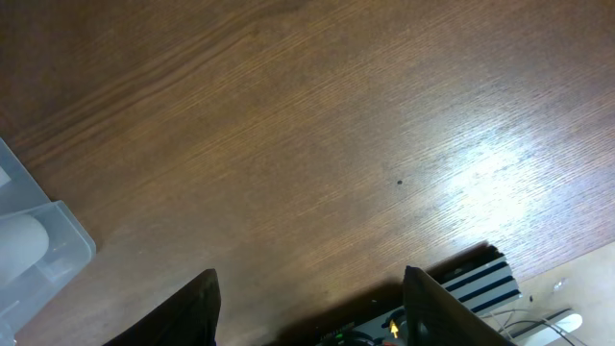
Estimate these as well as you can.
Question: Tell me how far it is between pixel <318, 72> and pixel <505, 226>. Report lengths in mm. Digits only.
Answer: 267

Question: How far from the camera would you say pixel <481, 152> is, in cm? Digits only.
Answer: 32.5

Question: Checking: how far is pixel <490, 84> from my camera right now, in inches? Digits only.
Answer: 12.1

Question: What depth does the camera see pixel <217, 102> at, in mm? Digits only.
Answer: 312

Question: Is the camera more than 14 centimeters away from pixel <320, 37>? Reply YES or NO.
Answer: YES

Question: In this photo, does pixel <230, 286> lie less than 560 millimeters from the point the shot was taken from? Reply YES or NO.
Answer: YES

